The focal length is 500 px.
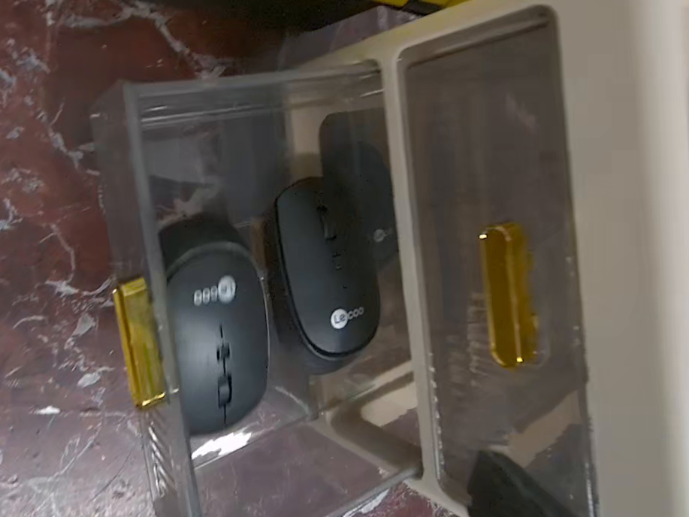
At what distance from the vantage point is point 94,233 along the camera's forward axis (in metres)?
0.288

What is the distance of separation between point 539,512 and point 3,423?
0.284 m

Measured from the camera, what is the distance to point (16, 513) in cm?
27.2

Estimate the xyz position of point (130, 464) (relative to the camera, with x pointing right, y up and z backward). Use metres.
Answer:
(-0.139, -0.124, -0.319)

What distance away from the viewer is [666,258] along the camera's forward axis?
0.180 metres

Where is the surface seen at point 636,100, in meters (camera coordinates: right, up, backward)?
(0.085, 0.047, -0.174)

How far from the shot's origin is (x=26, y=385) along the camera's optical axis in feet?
0.881

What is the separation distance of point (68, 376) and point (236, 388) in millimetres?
113

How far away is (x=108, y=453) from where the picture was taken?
308mm

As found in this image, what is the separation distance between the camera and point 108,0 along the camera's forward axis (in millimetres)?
279

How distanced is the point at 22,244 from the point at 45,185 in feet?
0.113

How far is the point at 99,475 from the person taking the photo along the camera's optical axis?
0.305m

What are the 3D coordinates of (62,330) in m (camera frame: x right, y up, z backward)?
(-0.168, -0.042, -0.280)

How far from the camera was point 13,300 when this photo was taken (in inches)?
10.18

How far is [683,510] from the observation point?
0.646ft
